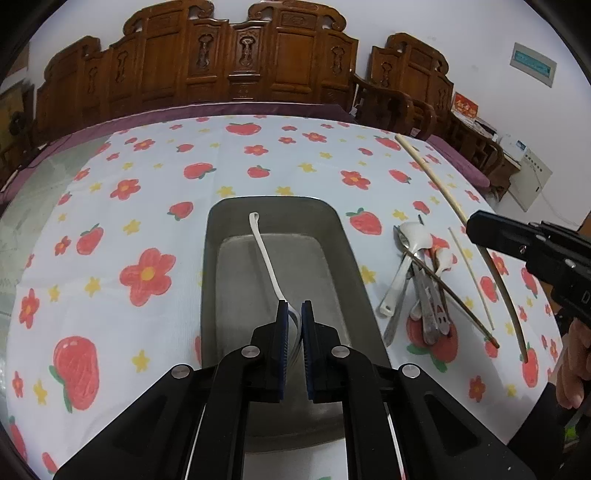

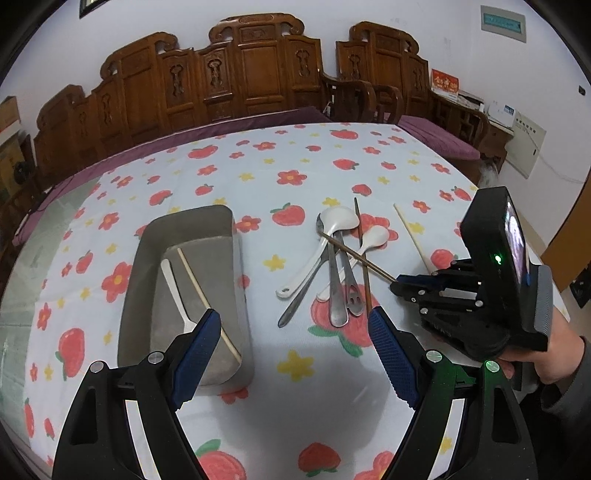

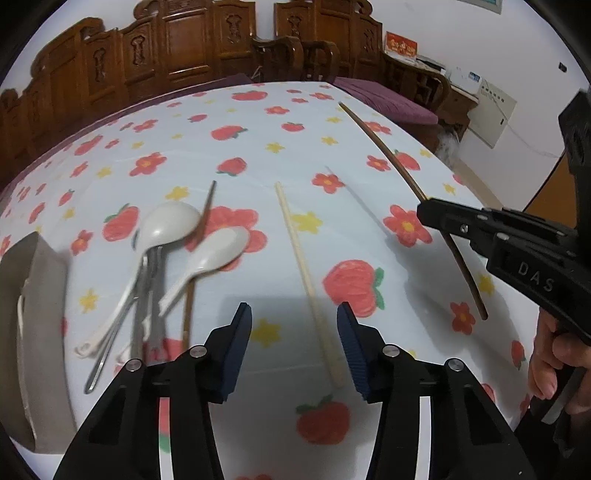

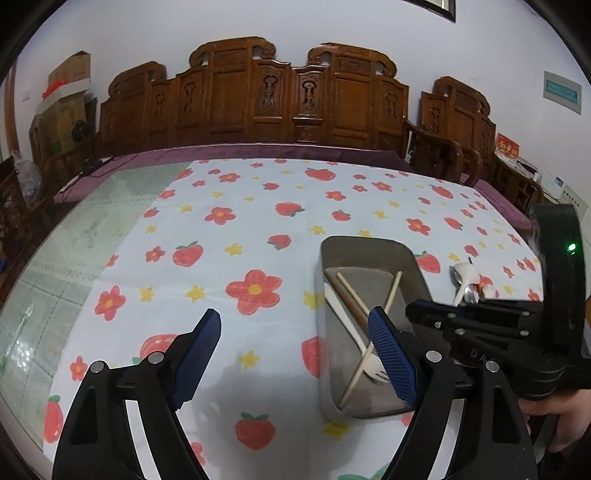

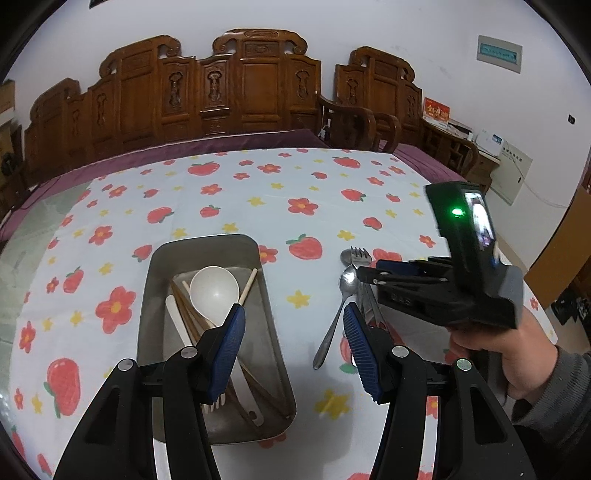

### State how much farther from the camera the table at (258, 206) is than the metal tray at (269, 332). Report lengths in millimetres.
166 mm.

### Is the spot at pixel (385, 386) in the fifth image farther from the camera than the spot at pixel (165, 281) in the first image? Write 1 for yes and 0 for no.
0

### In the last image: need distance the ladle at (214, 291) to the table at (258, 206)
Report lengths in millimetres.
203 mm.

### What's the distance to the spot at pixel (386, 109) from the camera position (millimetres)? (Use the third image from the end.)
705 mm.

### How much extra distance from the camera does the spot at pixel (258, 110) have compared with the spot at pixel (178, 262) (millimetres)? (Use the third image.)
179 mm.

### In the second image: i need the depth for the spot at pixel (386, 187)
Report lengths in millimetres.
385 mm.

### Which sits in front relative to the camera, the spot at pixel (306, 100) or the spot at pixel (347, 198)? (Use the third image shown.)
The spot at pixel (347, 198).

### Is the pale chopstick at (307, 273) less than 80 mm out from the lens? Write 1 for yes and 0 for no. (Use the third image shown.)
0

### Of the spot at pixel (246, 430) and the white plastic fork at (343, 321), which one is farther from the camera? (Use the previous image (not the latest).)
The white plastic fork at (343, 321).

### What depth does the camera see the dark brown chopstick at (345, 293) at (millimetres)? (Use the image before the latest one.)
277 mm.

